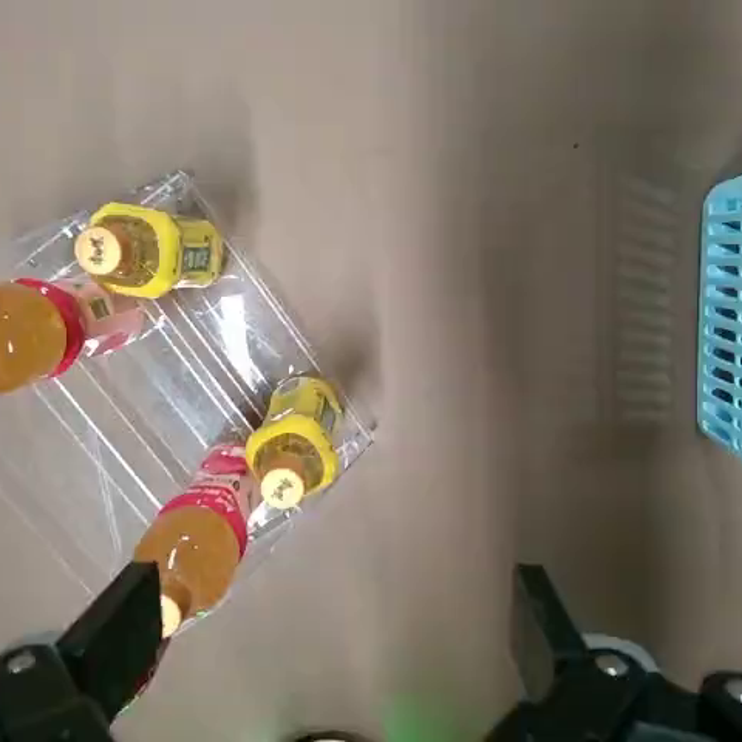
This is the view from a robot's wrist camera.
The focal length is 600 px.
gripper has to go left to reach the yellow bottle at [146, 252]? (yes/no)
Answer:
yes
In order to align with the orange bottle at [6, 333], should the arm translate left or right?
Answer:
left
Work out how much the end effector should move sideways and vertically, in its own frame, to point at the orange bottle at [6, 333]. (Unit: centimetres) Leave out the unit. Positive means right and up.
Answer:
-19.9, 5.4
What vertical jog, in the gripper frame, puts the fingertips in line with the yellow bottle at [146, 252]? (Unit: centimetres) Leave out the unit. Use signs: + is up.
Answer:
10.3
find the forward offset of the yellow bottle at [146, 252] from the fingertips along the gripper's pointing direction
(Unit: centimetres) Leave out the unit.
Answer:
24.5
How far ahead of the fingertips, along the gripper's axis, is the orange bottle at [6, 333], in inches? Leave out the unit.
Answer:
7.1
